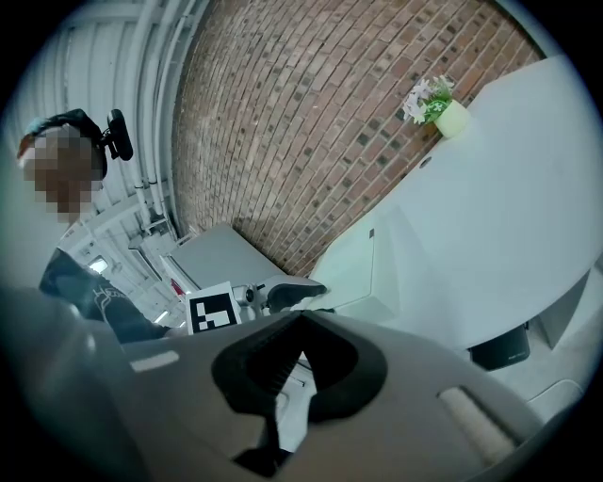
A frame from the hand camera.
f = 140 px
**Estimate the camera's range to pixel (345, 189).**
636 mm.

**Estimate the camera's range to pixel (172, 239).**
1871 mm.

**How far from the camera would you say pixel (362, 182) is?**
584 mm.

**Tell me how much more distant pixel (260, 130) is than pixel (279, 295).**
418 mm.

